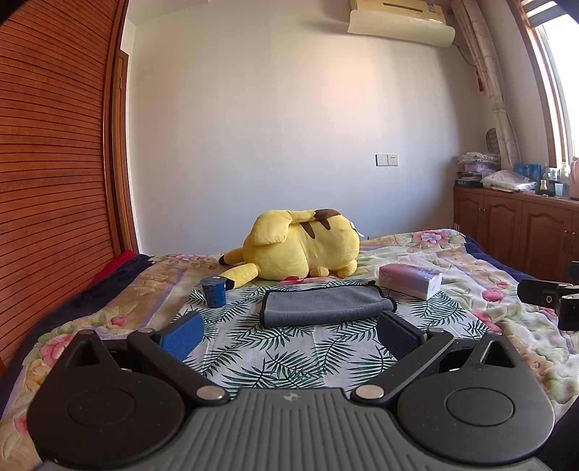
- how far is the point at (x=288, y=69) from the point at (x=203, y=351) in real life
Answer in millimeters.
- ~1815 mm
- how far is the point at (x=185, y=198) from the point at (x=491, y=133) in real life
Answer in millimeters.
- ~2393 mm
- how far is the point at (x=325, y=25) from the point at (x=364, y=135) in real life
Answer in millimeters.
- ~932 mm
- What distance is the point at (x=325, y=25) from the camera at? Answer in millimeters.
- ~1457 mm
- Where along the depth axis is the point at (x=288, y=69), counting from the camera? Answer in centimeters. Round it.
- ~156 cm
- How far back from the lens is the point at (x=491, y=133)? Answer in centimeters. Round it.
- ~154 cm
